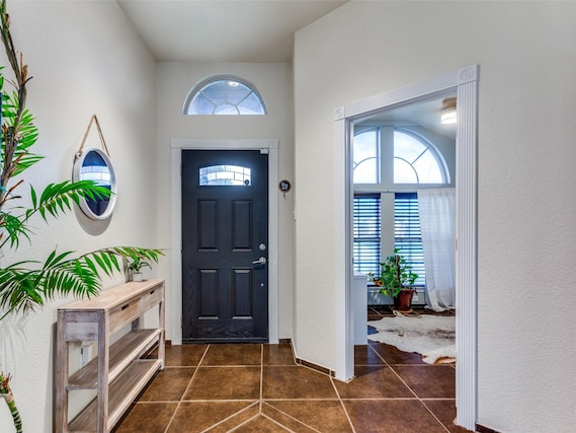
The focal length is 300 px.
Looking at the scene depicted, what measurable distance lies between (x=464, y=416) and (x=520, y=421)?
0.27m

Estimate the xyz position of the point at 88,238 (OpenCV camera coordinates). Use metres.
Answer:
(-1.29, 0.14, 1.87)

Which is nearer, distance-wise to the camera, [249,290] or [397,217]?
[249,290]

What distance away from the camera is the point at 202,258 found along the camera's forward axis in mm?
3049

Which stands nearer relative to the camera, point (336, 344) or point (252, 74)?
point (336, 344)

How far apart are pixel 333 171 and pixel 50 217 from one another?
1.85 m

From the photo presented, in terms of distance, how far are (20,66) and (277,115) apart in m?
2.15

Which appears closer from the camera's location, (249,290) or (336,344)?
(336,344)

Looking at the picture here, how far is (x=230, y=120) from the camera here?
10.1ft

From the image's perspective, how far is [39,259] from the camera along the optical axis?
1462mm

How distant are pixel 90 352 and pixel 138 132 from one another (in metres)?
1.80

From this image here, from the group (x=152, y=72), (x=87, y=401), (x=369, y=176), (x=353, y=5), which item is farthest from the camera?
(x=369, y=176)

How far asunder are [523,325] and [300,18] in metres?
2.65

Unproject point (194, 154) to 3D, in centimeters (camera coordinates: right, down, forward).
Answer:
(-97, -64, 306)

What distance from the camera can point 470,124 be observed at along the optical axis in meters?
1.78

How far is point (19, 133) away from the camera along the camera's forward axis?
3.71ft

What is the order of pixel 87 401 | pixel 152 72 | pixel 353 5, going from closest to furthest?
pixel 87 401 < pixel 353 5 < pixel 152 72

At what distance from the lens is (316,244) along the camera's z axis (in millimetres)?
2470

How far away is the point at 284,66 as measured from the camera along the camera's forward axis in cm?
313

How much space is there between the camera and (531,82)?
1614 millimetres

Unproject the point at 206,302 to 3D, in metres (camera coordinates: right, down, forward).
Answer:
(-0.85, 0.89, 3.04)

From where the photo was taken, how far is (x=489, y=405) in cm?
173

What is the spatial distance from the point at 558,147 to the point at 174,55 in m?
3.15
